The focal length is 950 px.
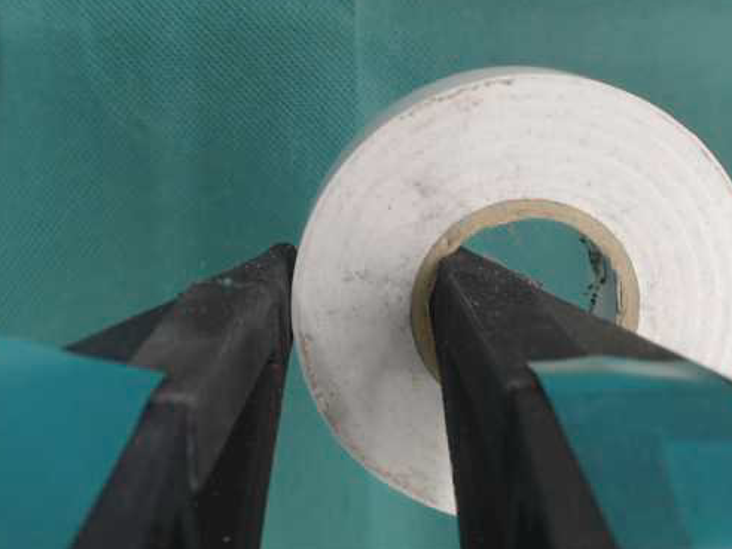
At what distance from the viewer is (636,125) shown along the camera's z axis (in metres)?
0.136

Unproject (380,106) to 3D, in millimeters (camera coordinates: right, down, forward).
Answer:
(4, -43, 243)

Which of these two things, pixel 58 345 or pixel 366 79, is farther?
pixel 366 79

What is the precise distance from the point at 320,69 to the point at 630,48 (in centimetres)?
8.0

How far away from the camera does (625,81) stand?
0.246 meters

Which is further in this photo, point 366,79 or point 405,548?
point 405,548

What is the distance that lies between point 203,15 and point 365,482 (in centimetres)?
13.4

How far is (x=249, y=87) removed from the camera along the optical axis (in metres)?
0.240

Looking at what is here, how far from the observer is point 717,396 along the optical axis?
0.096 metres

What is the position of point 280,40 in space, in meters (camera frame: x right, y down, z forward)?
(-0.022, -0.059, 0.237)

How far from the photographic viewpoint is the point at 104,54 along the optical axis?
0.235m

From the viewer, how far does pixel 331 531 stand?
27.0cm

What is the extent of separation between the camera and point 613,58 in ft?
0.802

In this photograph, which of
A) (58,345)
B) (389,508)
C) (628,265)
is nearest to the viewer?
(58,345)

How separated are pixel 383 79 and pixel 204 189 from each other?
54 millimetres

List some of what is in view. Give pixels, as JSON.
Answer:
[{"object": "white tape", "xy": [558, 186]}]

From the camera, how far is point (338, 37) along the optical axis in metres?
0.238

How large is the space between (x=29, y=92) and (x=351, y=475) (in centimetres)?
13.4
